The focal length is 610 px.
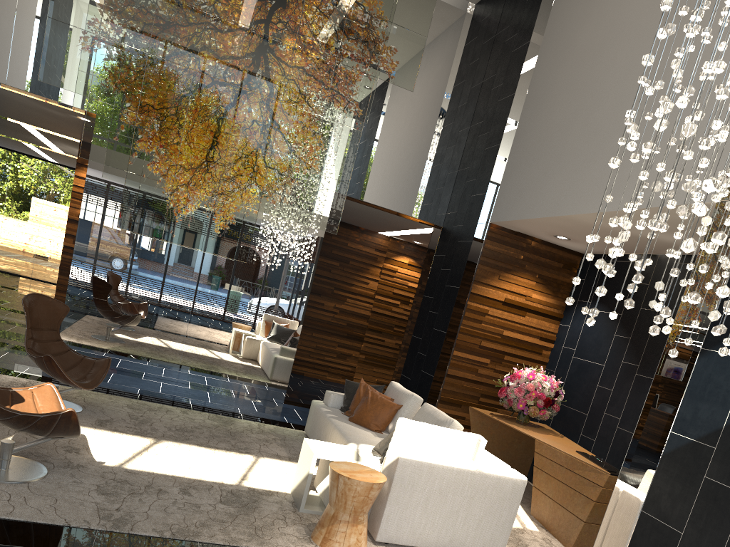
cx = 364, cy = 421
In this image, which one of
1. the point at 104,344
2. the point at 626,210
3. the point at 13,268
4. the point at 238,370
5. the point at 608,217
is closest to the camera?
the point at 626,210

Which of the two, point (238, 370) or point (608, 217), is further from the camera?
point (238, 370)

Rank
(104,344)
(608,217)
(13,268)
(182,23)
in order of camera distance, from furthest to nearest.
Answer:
1. (13,268)
2. (104,344)
3. (182,23)
4. (608,217)

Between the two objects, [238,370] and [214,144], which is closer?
[214,144]

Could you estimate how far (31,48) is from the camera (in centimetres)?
651

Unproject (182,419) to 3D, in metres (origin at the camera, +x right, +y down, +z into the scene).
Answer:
(-1.83, -0.02, 6.14)

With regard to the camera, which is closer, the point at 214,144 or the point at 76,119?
the point at 214,144

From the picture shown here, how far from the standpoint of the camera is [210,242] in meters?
6.63

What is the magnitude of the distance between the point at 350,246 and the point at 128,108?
5193 mm

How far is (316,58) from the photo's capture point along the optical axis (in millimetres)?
6449

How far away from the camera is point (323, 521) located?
4.04 m

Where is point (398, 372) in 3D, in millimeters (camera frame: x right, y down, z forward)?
(473, -698, 8765)

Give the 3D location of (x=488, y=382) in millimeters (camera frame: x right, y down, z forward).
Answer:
(1501, -464, 7461)

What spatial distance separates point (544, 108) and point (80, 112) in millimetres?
5146

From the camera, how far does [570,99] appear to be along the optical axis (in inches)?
231

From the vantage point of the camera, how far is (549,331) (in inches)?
297

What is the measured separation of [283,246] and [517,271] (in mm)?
2904

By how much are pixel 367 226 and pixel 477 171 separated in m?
3.20

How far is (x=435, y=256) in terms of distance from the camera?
8.29m

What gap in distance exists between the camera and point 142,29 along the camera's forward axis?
19.6ft

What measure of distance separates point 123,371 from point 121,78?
3.22 metres

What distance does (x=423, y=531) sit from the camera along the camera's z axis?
4321 mm

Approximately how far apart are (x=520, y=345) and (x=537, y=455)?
75.5 inches
